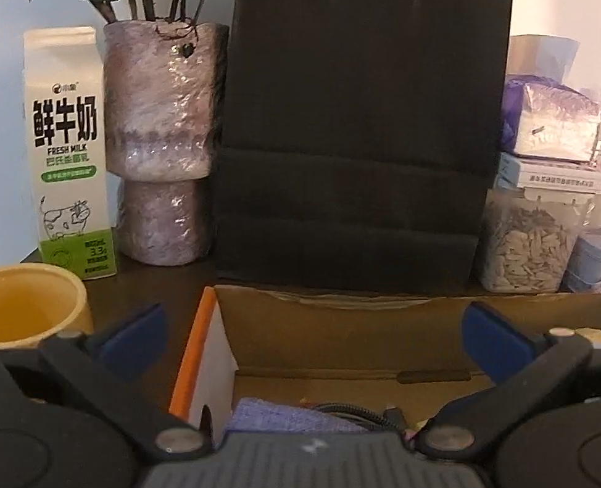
[request] Say which is more distant from the camera: the spot at pixel (75, 195) or the spot at pixel (579, 353).
[reply] The spot at pixel (75, 195)
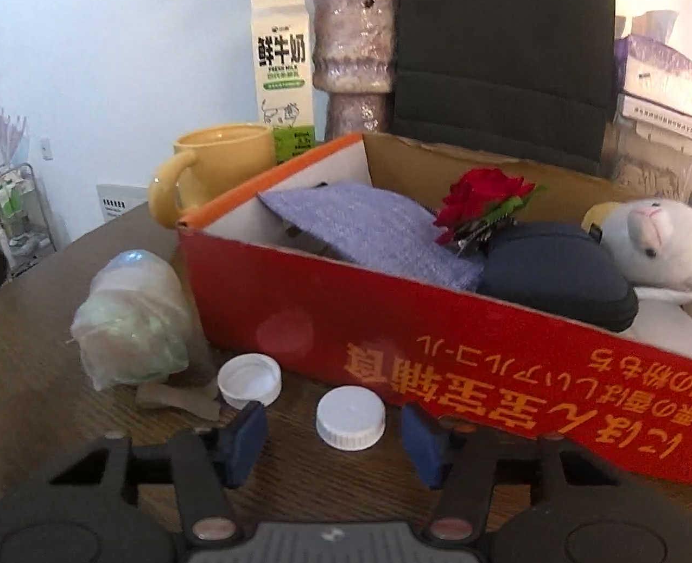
[request] Say which is more distant from the camera: the spot at pixel (602, 471) or the spot at pixel (605, 382).
[reply] The spot at pixel (605, 382)
